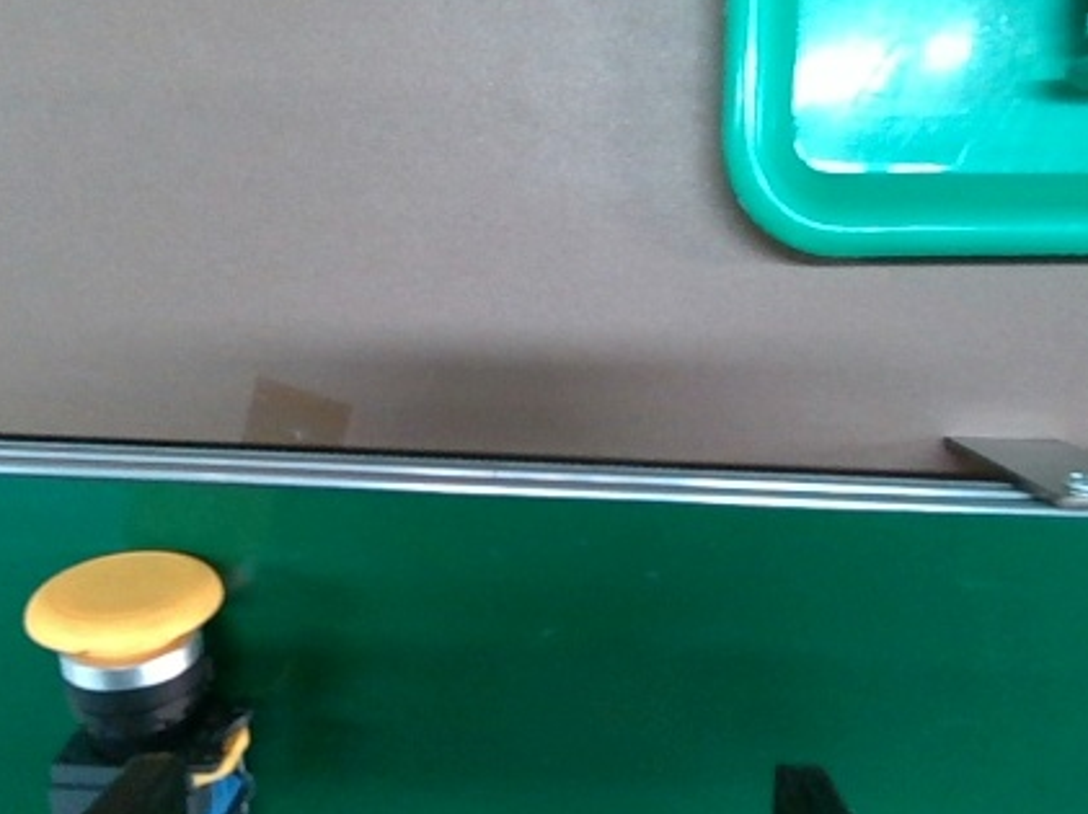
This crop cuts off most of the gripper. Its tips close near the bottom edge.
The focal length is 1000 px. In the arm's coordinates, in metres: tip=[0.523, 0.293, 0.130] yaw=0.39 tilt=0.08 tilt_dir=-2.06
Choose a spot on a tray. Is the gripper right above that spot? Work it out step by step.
Tray: at (859, 112)
Spot straight below the gripper: (520, 639)
Gap right in the image ≈ 0.088 m
Gap up in the image ≈ 0.124 m
Image right, in the arm's axes = (cos(yaw), sin(yaw)) = (cos(0.39), sin(0.39)) = (0.925, 0.380)
Image up, in the arm's axes = (-sin(yaw), cos(yaw)) = (-0.380, 0.925)
Move = gap right * image right + gap up * image up = 0.088 * (0.925, 0.380) + 0.124 * (-0.380, 0.925) = (0.034, 0.148) m
Target = tip + move = (0.523, 0.293) + (0.034, 0.148) = (0.557, 0.441) m
Length of the move = sqrt(0.034^2 + 0.148^2) = 0.152 m
Lined up (within 0.02 m)? 0.152 >= 0.02, so no
